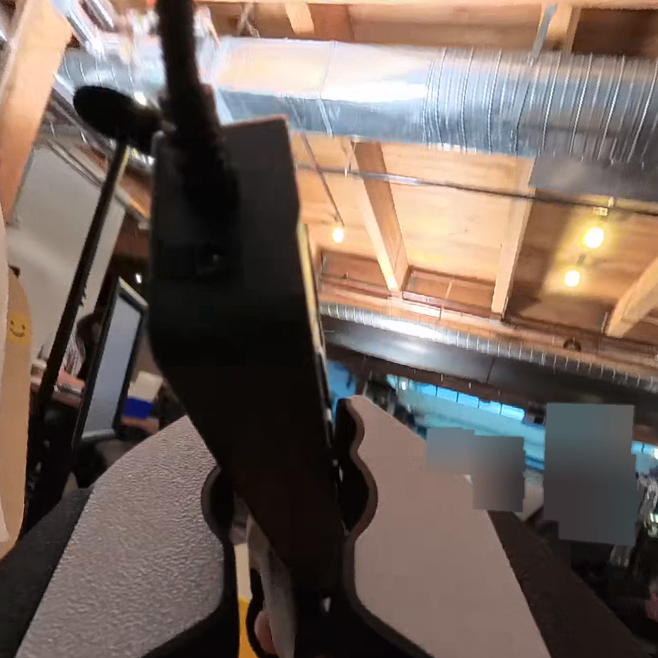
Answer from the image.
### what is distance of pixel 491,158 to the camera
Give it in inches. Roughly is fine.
164

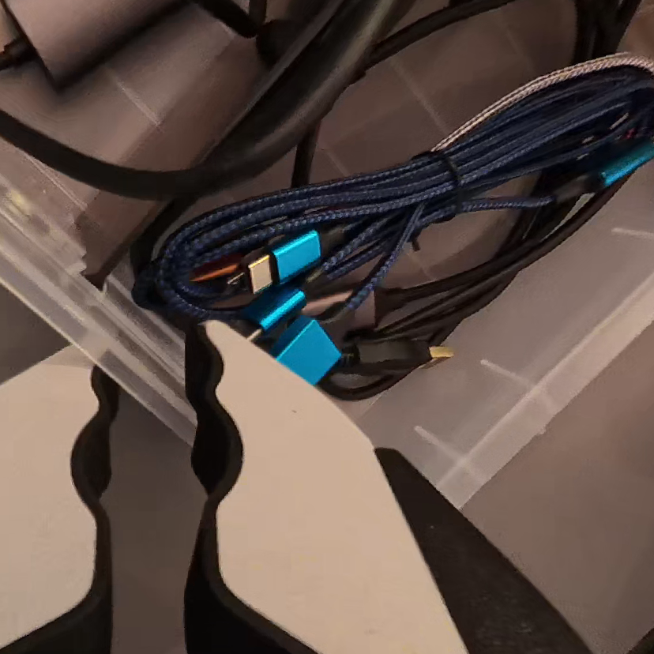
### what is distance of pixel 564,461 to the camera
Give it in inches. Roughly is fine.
12

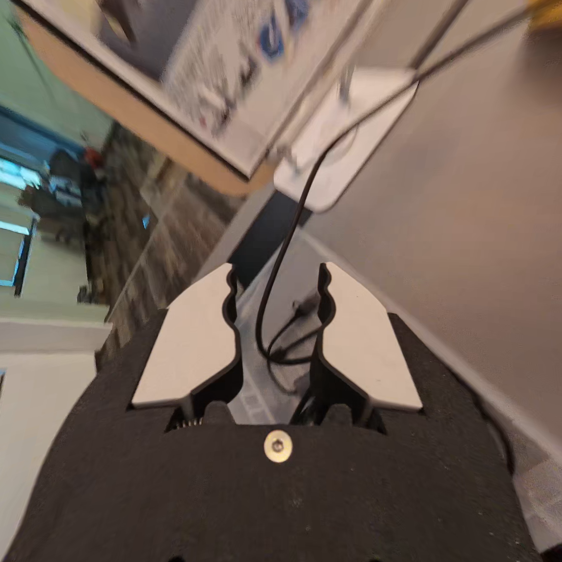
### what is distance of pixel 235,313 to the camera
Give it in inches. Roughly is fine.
4

